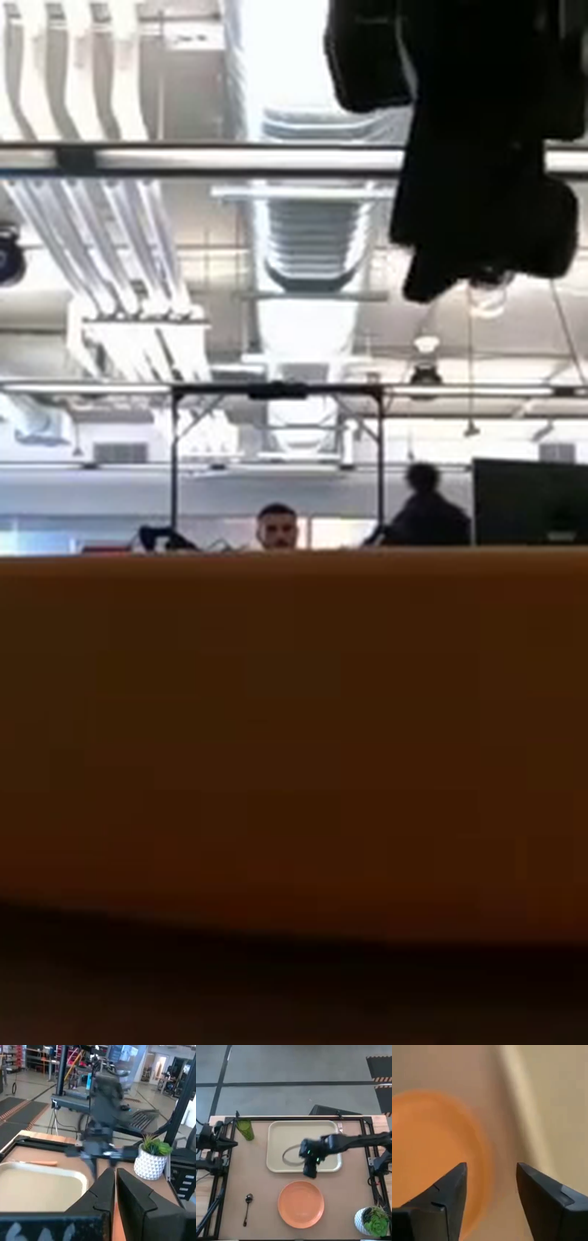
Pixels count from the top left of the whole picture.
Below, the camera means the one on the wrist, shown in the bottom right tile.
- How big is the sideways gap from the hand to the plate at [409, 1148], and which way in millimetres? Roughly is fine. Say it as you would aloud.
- One hundred thirty-five millimetres to the left
